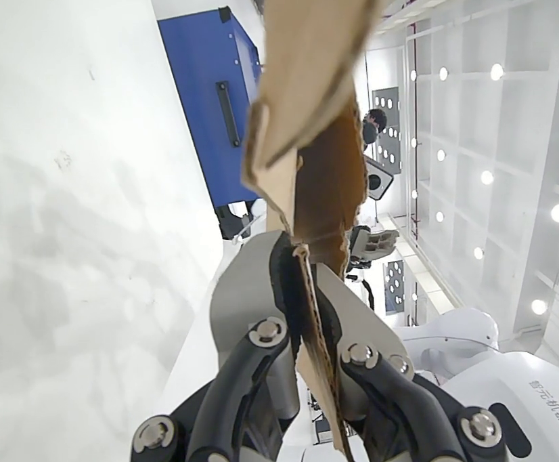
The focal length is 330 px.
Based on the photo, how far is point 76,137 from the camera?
368mm

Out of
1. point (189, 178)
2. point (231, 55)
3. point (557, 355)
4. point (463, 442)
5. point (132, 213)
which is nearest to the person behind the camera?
point (463, 442)

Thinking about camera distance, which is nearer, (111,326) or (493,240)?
(111,326)

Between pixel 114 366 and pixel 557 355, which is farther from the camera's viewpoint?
pixel 557 355

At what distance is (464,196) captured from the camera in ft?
21.300

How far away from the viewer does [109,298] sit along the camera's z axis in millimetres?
359

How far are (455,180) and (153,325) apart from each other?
24.647 ft

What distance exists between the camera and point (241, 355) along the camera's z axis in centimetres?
8.3

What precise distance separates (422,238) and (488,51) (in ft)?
13.619

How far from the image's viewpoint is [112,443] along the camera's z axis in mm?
304

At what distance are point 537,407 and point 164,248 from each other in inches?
20.98

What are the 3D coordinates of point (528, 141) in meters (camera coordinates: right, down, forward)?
(4.001, -1.493, 4.801)

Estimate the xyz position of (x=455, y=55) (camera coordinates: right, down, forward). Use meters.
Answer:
(3.498, -3.541, 6.330)

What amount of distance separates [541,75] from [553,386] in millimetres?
6043

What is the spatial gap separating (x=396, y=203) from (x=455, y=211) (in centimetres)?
157.0

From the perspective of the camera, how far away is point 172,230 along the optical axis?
0.545 metres

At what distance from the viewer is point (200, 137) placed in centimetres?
79.9

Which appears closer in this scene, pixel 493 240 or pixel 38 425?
pixel 38 425

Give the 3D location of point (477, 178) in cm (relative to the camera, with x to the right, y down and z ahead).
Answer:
(392.6, -108.1, 608.0)

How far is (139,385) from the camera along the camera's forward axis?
36.7 centimetres

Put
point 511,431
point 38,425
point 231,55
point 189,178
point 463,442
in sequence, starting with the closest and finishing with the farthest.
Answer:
point 463,442 < point 38,425 < point 511,431 < point 189,178 < point 231,55

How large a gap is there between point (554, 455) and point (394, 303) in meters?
7.551

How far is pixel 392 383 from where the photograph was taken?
0.244 feet
